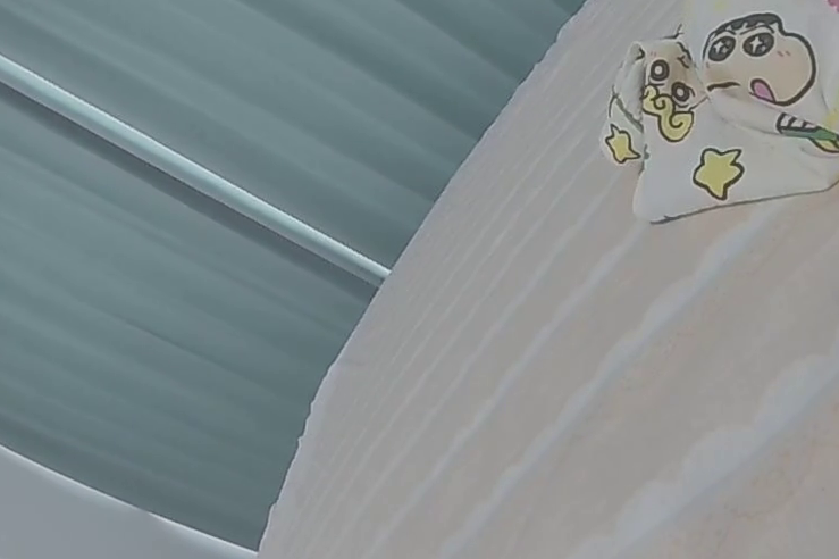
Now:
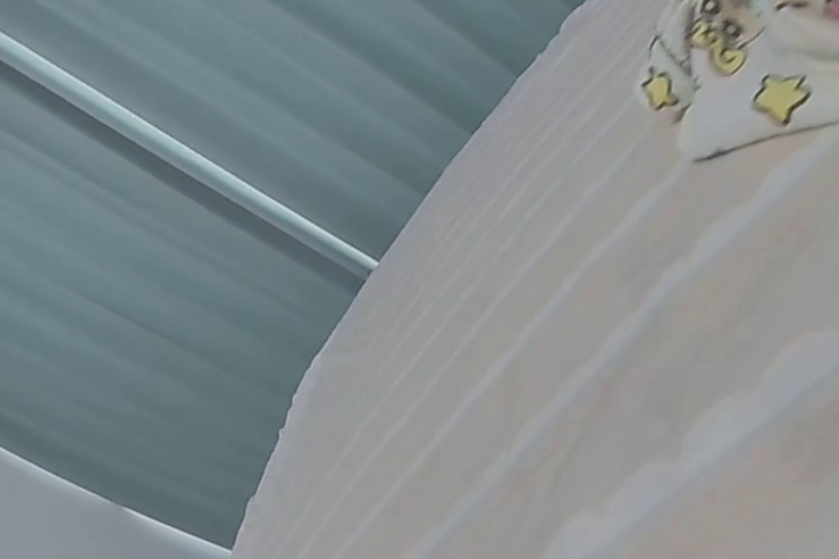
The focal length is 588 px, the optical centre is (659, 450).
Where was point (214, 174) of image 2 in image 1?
[227, 189]
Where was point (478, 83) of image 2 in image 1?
[484, 91]
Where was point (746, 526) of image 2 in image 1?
out of view
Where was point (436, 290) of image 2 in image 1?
[438, 316]
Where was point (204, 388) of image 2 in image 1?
[227, 396]
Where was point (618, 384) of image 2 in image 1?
[576, 448]
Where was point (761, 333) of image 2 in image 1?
[687, 416]
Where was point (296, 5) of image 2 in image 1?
[300, 21]
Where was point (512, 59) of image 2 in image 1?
[515, 66]
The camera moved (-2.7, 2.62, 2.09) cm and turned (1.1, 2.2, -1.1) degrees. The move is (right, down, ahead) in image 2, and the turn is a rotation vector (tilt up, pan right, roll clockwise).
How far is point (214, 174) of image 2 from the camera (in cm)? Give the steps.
Match in image 1: (227, 189)
Lens distortion: too large to triangulate
Estimated depth ≈ 120.5 cm
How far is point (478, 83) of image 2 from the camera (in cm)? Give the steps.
Match in image 1: (484, 91)
Lens distortion: too large to triangulate
Estimated depth ≈ 124.2 cm
